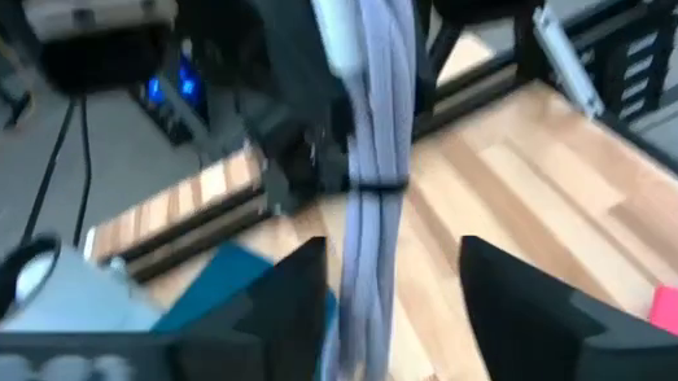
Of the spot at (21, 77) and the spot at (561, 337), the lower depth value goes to the spot at (561, 337).
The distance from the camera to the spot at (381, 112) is 8 centimeters.
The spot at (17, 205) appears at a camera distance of 276 centimeters.
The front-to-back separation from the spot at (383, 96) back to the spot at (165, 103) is 225 centimeters.
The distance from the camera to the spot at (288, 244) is 57 centimeters.
